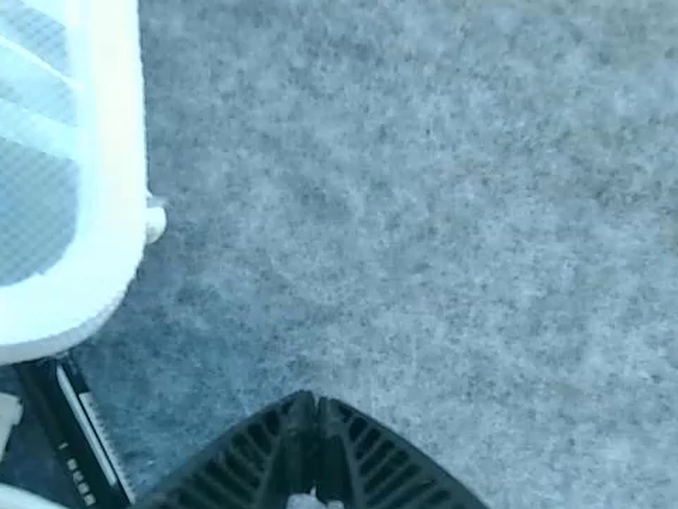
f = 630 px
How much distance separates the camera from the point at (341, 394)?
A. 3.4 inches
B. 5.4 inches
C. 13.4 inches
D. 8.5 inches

B

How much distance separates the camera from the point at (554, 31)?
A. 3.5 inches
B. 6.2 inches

B

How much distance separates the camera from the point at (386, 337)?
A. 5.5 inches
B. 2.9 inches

A

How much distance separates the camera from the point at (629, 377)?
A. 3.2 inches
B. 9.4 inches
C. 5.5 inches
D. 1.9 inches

C

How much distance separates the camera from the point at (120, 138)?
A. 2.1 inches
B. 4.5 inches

B

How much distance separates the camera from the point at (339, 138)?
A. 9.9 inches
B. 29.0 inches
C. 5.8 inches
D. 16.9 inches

C

